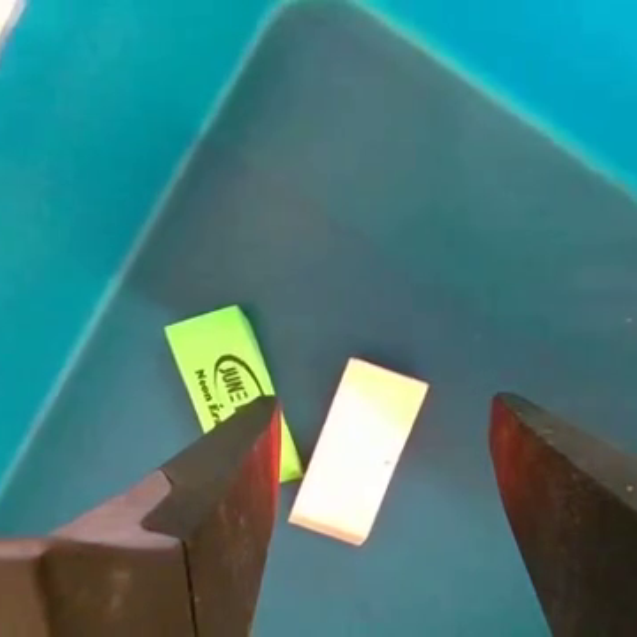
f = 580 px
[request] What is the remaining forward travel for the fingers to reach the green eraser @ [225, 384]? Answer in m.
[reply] ~0.03 m
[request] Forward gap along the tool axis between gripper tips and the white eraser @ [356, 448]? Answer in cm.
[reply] ~3 cm
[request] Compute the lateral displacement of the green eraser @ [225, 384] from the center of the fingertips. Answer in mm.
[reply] left 39 mm
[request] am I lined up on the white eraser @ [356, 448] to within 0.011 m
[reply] no
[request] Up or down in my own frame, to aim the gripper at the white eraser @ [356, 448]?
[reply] down
